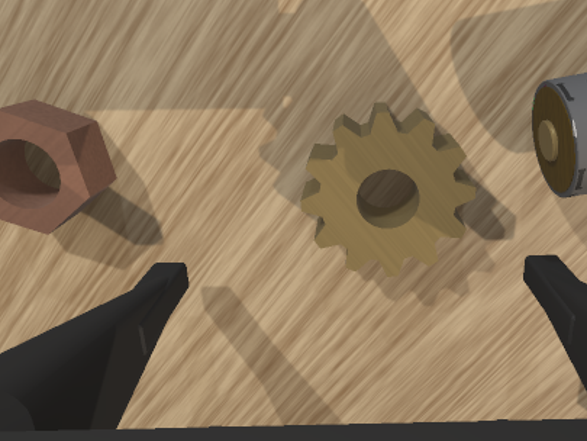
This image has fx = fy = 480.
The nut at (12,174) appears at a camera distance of 0.124 metres.
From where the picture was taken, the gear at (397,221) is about 0.113 metres away.
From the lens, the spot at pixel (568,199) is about 0.116 metres away.
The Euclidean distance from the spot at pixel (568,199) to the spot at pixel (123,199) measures 0.115 metres.
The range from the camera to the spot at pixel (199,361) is 0.149 metres.
